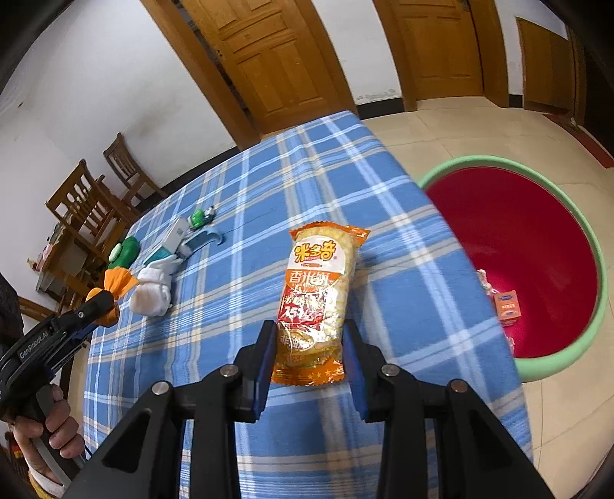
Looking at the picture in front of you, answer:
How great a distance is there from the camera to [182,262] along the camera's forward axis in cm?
26.6

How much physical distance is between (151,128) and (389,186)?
2.210 metres

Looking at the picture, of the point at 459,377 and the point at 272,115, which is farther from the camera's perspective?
the point at 272,115

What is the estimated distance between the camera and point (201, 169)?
188.6 cm

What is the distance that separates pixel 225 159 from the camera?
1807 millimetres

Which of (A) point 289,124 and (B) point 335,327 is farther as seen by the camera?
(A) point 289,124

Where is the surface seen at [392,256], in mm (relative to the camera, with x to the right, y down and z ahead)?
(61, -7, 161)

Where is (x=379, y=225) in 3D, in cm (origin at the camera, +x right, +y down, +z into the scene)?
(5.7, -3.3, 18.1)

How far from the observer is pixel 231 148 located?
1.729 meters

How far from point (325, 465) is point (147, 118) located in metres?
2.320

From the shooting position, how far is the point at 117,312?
161 mm

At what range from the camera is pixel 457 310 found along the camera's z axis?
0.122 meters

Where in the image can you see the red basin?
(564, 337)

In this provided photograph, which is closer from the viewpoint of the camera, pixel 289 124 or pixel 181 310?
pixel 181 310

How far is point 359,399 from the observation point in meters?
0.072

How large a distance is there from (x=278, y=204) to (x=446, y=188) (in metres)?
0.199

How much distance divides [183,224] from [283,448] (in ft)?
0.848

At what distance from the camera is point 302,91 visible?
4.921ft
